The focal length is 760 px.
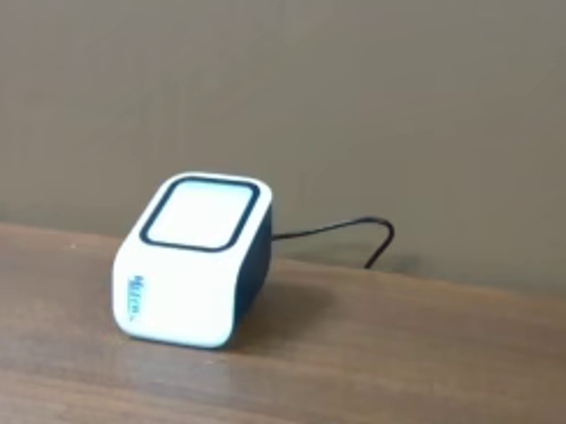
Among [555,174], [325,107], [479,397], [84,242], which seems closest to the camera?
[479,397]

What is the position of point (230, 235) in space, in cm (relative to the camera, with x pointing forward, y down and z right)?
(53.6, 1.7, -3.5)

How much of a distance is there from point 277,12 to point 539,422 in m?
0.377

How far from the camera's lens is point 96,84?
0.695 m

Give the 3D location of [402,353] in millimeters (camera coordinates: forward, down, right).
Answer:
(515, 99, 84)

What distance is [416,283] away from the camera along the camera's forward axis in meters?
0.625

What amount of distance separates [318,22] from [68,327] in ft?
0.998

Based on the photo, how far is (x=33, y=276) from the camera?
641 millimetres

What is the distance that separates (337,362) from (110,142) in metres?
0.324

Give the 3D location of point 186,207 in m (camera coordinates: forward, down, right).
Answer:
(0.566, -0.002, -0.069)

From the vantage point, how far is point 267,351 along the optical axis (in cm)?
52.0

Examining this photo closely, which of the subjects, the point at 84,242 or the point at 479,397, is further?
the point at 84,242

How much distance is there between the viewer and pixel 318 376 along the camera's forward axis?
489 millimetres

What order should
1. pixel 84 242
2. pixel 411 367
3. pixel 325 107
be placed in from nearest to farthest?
pixel 411 367, pixel 325 107, pixel 84 242

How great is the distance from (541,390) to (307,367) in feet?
0.510

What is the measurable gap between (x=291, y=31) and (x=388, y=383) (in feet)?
0.986

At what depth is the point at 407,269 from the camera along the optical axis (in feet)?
2.153

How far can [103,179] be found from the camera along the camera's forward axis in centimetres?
72.3

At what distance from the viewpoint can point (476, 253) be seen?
632 mm

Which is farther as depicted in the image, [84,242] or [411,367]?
[84,242]

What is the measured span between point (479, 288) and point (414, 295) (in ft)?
0.190

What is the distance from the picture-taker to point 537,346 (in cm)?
52.5

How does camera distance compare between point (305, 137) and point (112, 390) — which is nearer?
point (112, 390)
